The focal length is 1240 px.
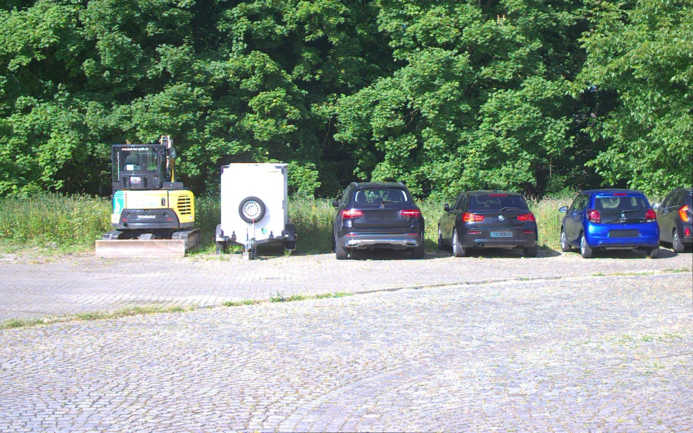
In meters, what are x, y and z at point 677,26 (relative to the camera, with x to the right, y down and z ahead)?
(9.52, -5.25, 35.32)

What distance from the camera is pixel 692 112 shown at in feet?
119

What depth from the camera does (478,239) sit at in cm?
2597

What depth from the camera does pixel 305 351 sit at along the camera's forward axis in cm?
1168

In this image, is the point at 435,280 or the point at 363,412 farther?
the point at 435,280

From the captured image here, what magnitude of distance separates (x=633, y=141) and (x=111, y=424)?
32663 millimetres

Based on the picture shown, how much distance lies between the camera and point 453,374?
10.3 meters

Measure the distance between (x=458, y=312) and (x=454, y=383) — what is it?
5412 millimetres

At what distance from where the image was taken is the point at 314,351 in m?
11.7

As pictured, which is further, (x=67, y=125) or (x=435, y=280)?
(x=67, y=125)

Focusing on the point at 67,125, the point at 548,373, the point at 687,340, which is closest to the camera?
the point at 548,373

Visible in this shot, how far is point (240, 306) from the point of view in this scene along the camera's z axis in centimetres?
1705

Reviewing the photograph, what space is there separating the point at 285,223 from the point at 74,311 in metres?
11.2

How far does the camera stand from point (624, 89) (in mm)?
37008

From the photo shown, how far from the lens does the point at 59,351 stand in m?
11.8

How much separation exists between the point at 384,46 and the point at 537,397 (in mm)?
38430

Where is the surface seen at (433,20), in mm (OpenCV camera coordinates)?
(2788, -5967, 38664)

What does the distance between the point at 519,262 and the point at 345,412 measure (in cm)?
1665

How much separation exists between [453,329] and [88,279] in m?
10.8

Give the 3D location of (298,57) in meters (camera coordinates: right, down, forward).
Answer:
(-1.61, -5.44, 43.62)

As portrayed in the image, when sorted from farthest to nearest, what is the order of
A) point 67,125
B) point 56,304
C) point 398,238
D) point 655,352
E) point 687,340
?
point 67,125
point 398,238
point 56,304
point 687,340
point 655,352

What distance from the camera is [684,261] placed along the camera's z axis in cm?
2566

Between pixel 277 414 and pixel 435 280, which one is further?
pixel 435 280
